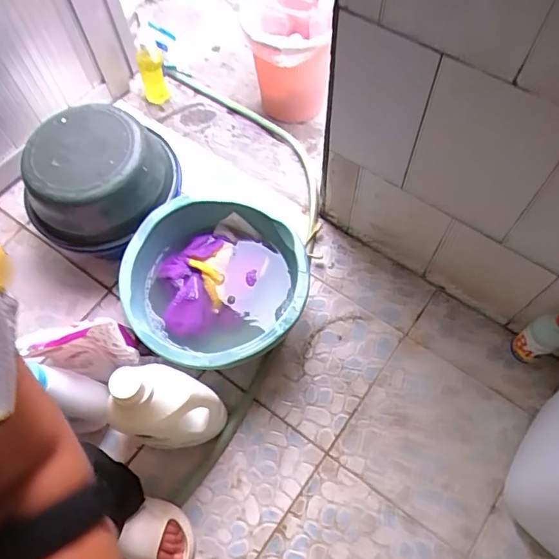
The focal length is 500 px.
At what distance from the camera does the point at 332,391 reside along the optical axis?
1.005 m

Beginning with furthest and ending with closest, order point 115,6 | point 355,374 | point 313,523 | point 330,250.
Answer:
point 115,6
point 330,250
point 355,374
point 313,523

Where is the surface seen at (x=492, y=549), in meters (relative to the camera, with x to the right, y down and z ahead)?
(0.375, 0.474, 0.876)

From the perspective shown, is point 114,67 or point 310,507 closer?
point 310,507

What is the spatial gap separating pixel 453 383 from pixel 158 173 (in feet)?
2.469

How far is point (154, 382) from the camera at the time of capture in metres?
0.765

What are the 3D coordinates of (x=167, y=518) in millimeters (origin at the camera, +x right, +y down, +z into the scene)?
(-197, 420, 878)

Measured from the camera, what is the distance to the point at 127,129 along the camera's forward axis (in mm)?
1037

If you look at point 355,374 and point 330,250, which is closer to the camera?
point 355,374

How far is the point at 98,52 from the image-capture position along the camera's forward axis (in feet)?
4.563

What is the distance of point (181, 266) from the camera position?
1039 mm

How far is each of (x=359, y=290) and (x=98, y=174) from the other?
23.37 inches

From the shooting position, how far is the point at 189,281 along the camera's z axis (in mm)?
1025

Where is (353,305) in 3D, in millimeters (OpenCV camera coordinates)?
(163, 57, 1092)

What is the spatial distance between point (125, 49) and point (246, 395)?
1052 millimetres

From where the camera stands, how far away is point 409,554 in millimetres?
873

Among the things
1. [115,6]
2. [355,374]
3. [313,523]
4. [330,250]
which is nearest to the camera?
[313,523]

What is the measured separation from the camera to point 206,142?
4.405ft

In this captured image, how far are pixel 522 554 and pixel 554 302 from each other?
0.446 m

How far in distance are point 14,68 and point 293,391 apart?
1.000 m

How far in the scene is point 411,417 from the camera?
3.217ft

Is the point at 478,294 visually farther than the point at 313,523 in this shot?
Yes

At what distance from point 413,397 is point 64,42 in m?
1.209
